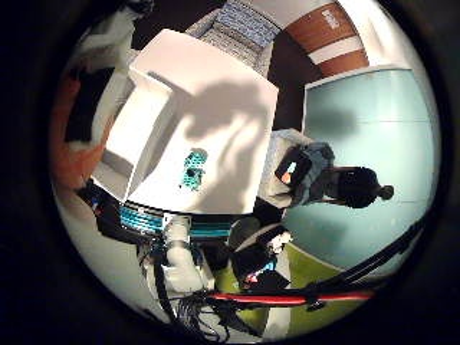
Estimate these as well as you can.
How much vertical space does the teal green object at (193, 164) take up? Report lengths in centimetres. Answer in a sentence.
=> It stands 9.1 centimetres high.
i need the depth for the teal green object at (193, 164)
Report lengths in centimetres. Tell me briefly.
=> Depth: 34.6 centimetres.
